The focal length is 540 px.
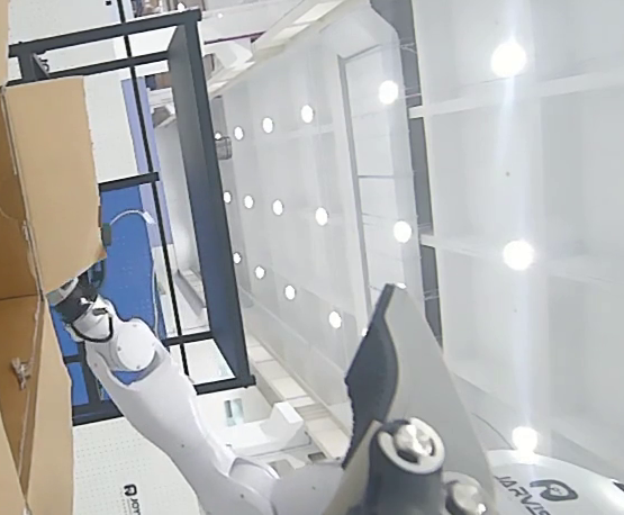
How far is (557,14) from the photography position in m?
4.590

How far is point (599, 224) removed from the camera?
4.765 meters

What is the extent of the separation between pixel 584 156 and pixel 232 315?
4177mm

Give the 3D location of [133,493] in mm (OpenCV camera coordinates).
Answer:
(-1112, 1558, 3351)

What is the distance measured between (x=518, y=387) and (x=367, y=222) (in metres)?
2.117

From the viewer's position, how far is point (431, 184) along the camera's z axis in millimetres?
5721

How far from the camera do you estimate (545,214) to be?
5008 mm

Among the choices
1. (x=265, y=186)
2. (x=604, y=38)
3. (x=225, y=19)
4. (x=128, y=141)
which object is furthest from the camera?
(x=265, y=186)

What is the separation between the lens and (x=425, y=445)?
0.093 m

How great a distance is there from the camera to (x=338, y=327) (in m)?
6.964

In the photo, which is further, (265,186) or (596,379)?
(265,186)

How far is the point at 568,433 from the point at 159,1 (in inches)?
238.45

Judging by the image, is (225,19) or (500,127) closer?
(500,127)

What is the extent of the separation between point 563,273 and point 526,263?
0.285m

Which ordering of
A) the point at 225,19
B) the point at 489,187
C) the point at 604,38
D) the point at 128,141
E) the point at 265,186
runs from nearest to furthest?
the point at 128,141 < the point at 604,38 < the point at 489,187 < the point at 225,19 < the point at 265,186

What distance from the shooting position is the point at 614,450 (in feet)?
16.285

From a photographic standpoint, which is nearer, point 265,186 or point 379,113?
point 379,113

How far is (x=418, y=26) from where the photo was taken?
540.3cm

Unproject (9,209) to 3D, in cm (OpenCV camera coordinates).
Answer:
(-30.1, -5.1, 49.7)

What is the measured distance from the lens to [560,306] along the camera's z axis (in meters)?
5.083

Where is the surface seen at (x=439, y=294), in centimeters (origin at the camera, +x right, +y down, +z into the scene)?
(118.2, 35.8, 590.2)

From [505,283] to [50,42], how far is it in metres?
4.927

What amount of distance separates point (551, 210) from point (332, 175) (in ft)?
7.548
